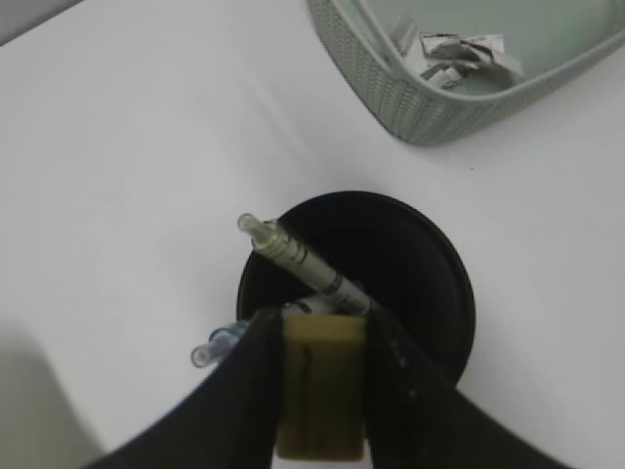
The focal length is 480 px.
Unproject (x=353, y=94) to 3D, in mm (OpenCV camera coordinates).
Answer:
(25, -77, 303)

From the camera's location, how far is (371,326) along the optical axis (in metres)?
0.107

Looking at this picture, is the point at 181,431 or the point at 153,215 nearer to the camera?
the point at 181,431

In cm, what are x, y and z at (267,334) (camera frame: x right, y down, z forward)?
(-1.0, 2.5, 10.1)

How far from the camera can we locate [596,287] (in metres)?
0.283

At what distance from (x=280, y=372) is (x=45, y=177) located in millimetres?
239

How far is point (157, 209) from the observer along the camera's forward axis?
28.2 cm

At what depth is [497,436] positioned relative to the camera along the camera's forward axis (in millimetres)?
69

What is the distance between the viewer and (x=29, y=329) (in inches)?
10.38

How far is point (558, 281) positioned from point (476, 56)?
0.455ft

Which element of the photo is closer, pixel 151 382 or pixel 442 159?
pixel 151 382

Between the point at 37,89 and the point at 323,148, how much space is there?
0.178 metres

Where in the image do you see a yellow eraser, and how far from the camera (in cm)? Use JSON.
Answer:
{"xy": [322, 392], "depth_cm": 10.3}

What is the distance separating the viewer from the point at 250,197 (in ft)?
0.938

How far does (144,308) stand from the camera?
269 millimetres

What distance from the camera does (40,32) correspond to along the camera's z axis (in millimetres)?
303

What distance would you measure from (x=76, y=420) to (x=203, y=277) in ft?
0.319

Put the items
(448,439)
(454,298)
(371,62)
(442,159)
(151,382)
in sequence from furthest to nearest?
(442,159) > (151,382) > (371,62) > (454,298) > (448,439)
